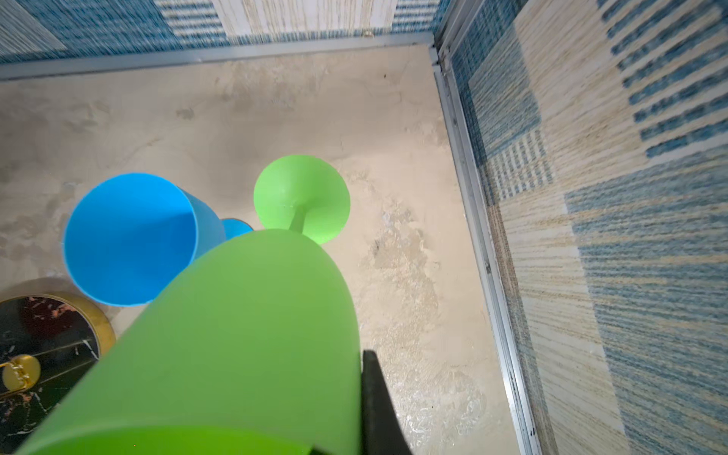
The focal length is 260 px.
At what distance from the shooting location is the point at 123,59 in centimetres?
36.6

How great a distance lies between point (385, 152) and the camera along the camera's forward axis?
380mm

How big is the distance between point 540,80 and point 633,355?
288mm

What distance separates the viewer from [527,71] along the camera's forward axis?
315 millimetres

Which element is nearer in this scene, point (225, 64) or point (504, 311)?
point (225, 64)

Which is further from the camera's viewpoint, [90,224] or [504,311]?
[504,311]

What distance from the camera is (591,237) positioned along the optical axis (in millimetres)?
270

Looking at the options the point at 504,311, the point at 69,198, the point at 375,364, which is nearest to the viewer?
the point at 375,364

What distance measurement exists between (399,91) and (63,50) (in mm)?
477

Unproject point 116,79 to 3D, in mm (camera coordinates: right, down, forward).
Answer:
(-333, -186, 350)

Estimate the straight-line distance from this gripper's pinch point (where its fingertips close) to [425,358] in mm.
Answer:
292

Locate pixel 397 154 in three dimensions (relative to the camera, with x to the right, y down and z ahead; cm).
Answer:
(5.6, -9.7, 38.2)

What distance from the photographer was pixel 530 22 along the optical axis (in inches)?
11.89

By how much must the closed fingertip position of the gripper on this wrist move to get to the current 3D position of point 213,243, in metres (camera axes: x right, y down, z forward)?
(-0.110, -0.037, 0.100)

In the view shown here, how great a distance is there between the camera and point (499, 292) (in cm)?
42.1

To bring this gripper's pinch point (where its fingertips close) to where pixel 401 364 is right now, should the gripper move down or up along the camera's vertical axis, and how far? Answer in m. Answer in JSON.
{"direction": "down", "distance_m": 0.124}

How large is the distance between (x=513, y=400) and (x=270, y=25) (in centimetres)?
65.5

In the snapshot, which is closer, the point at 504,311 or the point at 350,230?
the point at 350,230

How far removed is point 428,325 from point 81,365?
408mm

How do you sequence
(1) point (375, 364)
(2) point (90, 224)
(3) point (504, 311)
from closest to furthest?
1. (1) point (375, 364)
2. (2) point (90, 224)
3. (3) point (504, 311)

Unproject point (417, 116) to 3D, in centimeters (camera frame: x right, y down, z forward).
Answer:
(8.8, -15.5, 39.5)

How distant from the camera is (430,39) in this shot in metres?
0.43

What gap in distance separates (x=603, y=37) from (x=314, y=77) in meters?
0.33

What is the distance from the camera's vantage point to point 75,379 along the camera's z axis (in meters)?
0.28

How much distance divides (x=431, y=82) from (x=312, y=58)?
0.19m

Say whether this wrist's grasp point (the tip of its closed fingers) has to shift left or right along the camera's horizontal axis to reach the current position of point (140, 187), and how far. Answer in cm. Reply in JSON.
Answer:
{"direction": "left", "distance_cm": 15.9}

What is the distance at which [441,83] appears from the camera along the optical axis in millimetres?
422
